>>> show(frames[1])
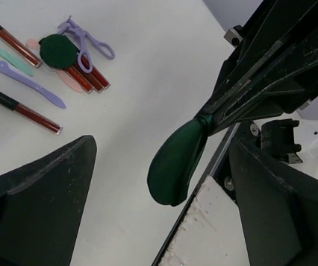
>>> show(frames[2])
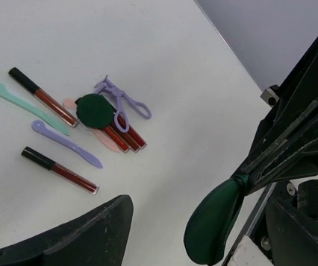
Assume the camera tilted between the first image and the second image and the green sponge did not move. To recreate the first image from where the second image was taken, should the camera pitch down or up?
down
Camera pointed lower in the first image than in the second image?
yes
